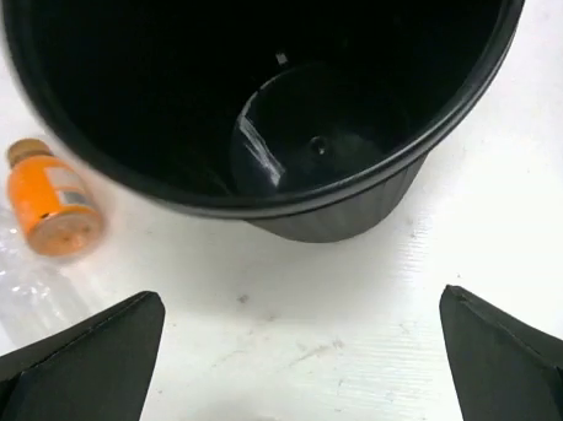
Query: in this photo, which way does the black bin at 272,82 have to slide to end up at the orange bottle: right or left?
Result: left
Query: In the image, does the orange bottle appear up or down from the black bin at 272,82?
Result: down
